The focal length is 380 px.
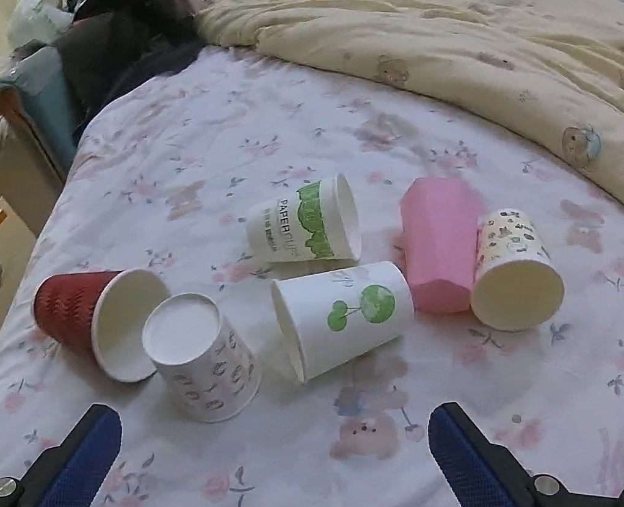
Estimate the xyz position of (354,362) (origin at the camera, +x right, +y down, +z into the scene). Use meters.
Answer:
(0.031, 0.076, 0.257)

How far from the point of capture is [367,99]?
51.3 centimetres

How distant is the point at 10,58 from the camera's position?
2.216ft

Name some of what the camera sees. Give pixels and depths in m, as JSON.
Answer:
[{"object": "PAPER CUP-labelled cup", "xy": [308, 224], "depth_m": 0.285}, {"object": "pink cup", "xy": [439, 255], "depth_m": 0.256}, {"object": "small patterned cup", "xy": [516, 273], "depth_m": 0.223}, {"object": "green-tree cup", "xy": [345, 319], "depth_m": 0.222}]

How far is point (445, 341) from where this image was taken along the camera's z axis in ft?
0.841

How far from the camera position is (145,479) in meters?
0.204

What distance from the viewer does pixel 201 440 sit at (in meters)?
0.228

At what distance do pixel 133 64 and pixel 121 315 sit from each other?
91.2 centimetres

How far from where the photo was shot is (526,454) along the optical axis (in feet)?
0.608

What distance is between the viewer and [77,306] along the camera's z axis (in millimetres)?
232

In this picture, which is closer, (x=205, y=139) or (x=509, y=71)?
(x=509, y=71)

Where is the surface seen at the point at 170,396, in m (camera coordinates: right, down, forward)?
(-0.106, 0.106, 0.253)

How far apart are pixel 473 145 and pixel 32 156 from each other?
69.6 cm

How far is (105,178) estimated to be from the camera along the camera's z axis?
0.475 meters

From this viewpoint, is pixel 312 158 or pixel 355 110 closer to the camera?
pixel 312 158

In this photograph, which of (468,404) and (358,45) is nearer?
(468,404)

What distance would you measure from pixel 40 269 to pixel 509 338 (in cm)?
47.1

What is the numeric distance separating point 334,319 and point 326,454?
0.087 m
